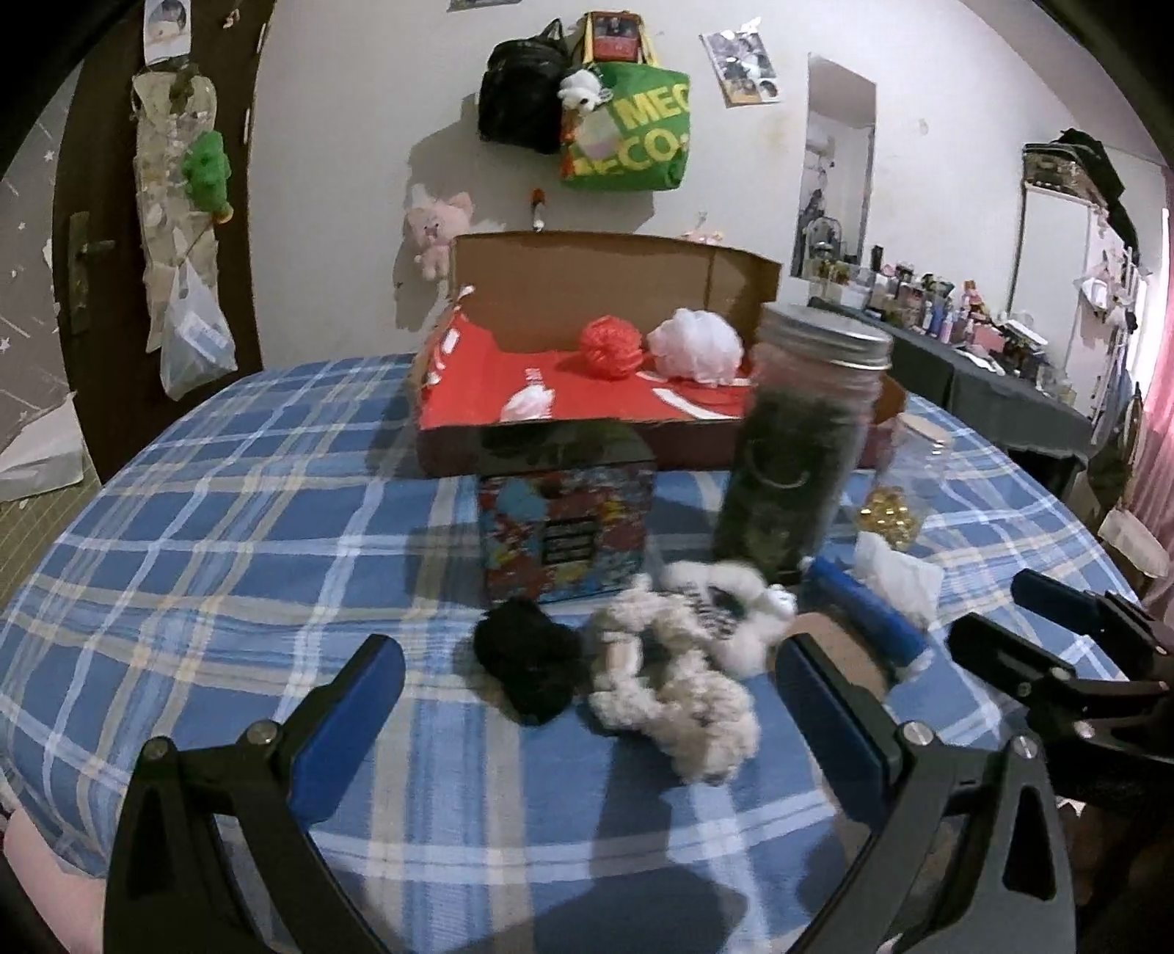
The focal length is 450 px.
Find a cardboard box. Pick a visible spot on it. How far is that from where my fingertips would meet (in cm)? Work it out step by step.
Where the fingertips would meet: at (587, 626), depth ≈ 13.1 cm
Cardboard box: at (564, 492), depth ≈ 16.1 cm
Forward = object depth − fingertip depth = 16.1 − 13.1 = 3.0 cm
Right of the fingertips ≈ -0.8 cm
Down from the fingertips ≈ -4.1 cm
Distance = √(forward² + right² + down²) = √(3.0² + (-0.8)² + (-4.1)²) = 5.1 cm
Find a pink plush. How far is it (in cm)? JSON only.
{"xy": [434, 223], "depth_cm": 96.7}
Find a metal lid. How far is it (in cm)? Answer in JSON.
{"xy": [825, 336], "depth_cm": 13.6}
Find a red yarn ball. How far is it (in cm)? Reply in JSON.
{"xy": [609, 343], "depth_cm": 39.2}
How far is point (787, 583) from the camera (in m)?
0.20
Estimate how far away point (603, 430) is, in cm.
18.3
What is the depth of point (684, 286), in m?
0.45
